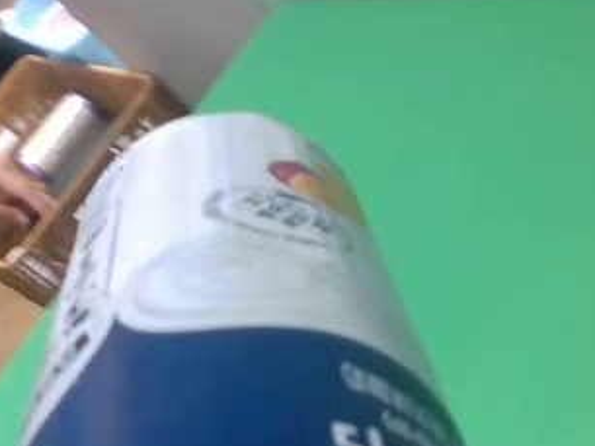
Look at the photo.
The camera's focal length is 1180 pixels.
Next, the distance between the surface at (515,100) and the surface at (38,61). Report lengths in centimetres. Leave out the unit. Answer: 91.1
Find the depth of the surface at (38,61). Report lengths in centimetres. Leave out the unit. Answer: 143.8
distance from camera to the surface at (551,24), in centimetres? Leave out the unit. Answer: 66.7
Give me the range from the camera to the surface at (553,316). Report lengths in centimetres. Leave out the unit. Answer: 53.0
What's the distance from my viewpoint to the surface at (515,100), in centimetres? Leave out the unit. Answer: 64.4
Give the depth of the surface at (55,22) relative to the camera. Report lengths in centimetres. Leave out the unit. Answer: 146.8
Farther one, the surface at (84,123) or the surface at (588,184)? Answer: surface at (84,123)
